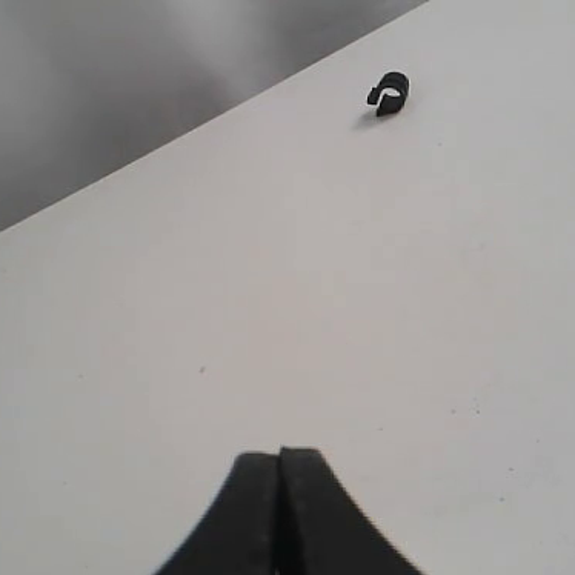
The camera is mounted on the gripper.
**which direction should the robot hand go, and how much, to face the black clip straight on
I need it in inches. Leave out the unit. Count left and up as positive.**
[-3.2, +1.7]

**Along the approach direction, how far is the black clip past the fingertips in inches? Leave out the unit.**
17.2

